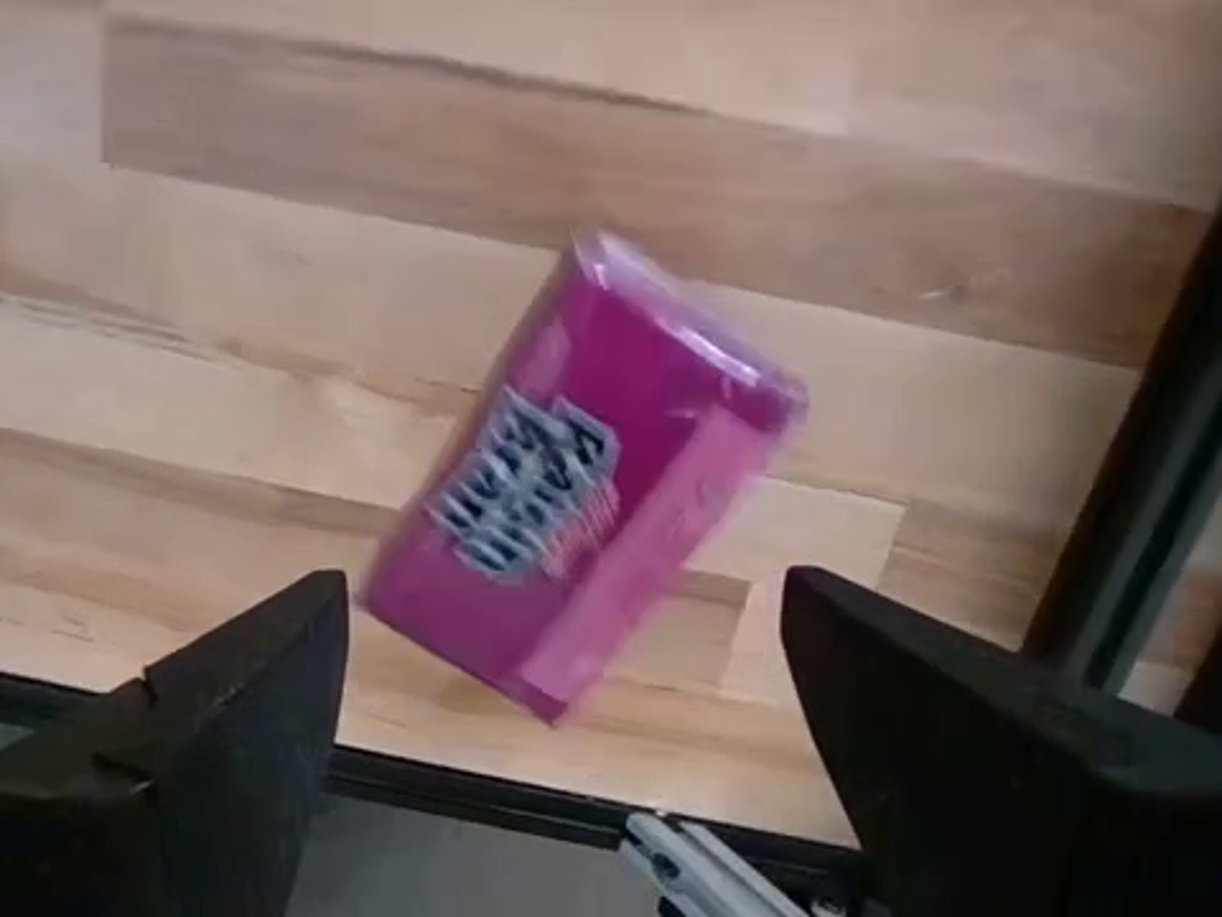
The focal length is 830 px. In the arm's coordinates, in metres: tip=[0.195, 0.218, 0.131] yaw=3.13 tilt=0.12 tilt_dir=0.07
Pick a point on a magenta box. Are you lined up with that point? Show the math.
Magenta box: at (630, 419)
Spot straight below the gripper: (580, 527)
Offset right in the picture ≈ 0.007 m
Offset up in the picture ≈ 0.018 m
Picture right, in the arm's axes = (cos(yaw), sin(yaw)) = (cos(3.13), sin(3.13)) = (-1.000, 0.012)
Picture up, in the arm's axes = (-sin(yaw), cos(yaw)) = (-0.012, -1.000)
Move = offset right × picture right + offset up × picture up = 0.007 × (-1.000, 0.012) + 0.018 × (-0.012, -1.000) = (-0.007, -0.018) m
New position = tip + move = (0.195, 0.218) + (-0.007, -0.018) = (0.188, 0.200) m
Length of the move = √((-0.007)² + (-0.018)²) = 0.019 m
Lined up (within 0.02 m)? 0.019 < 0.02, so yes
